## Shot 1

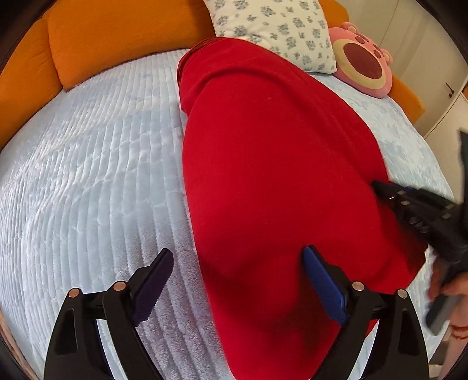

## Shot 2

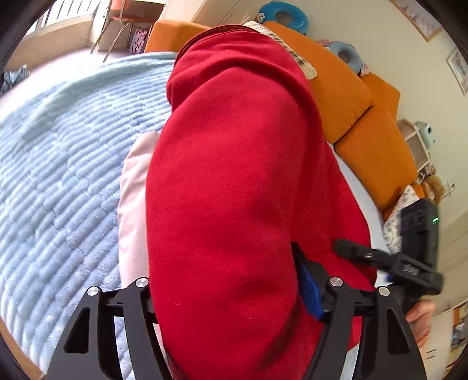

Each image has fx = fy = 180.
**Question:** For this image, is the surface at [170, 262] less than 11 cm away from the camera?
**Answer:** yep

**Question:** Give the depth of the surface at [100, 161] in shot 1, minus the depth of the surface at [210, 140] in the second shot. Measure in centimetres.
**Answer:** 12.9 cm

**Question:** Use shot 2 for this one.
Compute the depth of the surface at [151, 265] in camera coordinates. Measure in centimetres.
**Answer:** around 7.2 cm

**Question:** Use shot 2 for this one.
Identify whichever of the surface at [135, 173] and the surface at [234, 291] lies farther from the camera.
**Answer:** the surface at [135, 173]

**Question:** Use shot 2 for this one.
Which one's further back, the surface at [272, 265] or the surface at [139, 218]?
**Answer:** the surface at [139, 218]

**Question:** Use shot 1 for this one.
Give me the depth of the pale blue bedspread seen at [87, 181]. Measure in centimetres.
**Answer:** around 19.3 cm

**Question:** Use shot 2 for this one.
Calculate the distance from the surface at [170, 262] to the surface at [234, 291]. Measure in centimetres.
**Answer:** around 2.9 cm

